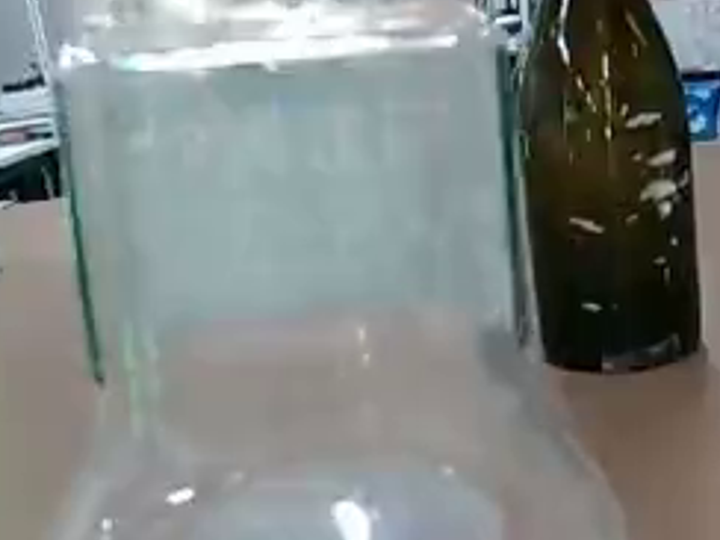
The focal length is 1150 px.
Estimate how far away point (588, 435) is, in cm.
50.7
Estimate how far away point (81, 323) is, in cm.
85.6
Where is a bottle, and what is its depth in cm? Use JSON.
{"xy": [603, 98], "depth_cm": 54.2}
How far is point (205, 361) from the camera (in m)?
0.10
